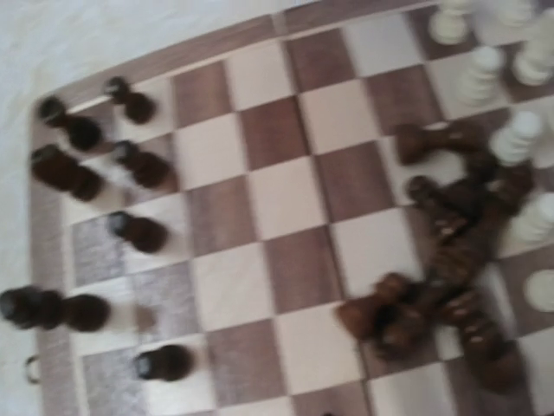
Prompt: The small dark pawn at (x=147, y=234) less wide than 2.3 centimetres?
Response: yes

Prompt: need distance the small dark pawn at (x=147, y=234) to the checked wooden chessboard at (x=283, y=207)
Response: 5.7 centimetres

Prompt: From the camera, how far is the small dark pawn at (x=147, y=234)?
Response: 17.8 centimetres

